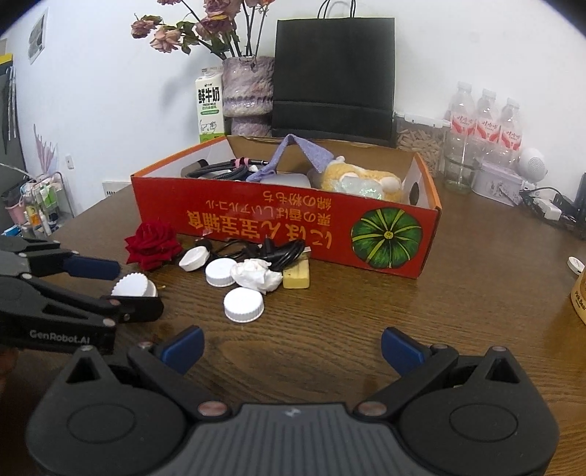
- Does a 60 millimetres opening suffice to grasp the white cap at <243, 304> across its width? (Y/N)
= Y
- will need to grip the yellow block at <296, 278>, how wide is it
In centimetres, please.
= 2.1
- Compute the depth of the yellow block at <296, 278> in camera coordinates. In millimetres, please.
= 216
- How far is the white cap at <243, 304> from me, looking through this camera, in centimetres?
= 19.4
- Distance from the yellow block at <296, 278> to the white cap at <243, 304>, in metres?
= 0.048
